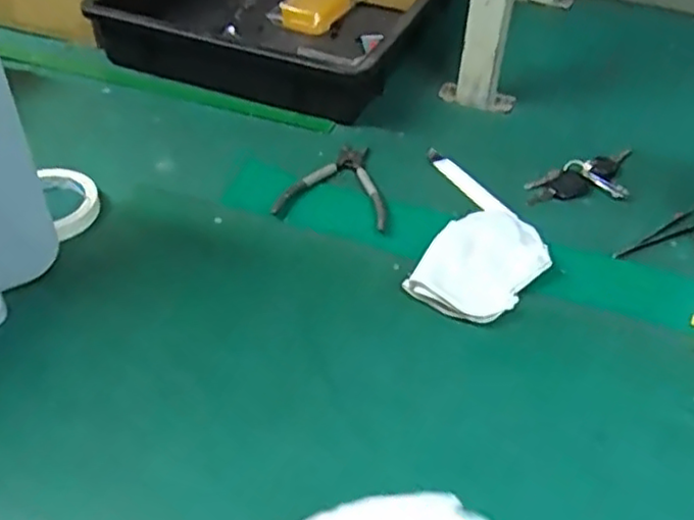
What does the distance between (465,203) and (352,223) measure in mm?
115

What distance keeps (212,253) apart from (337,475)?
231 mm

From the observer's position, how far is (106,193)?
2.216 feet

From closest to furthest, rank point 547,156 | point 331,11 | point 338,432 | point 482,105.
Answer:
point 338,432 → point 547,156 → point 482,105 → point 331,11

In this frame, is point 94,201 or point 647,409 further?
point 94,201

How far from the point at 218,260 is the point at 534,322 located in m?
0.269

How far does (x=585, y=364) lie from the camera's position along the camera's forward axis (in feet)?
1.791

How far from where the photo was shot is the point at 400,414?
51.1 cm

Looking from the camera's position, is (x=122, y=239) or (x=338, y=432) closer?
(x=338, y=432)

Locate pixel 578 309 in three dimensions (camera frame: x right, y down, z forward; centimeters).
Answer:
(19.1, 4.1, 58.5)

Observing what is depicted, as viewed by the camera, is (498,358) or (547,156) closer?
(498,358)

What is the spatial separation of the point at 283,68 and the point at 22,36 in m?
0.348

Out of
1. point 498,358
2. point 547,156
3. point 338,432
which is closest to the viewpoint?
point 338,432

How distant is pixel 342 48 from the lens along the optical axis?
3.086 ft

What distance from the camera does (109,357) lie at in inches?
20.60

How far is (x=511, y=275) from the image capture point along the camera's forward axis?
23.61 inches

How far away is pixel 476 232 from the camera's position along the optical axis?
62.6cm

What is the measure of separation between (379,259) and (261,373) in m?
0.163

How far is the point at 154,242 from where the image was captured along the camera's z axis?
0.624 metres

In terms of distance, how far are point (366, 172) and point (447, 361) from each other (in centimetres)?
25.2

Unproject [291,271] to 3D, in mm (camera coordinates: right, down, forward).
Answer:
(-47, 10, 600)

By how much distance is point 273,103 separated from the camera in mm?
814

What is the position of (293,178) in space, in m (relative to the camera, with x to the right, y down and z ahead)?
(-0.054, -0.081, 0.710)
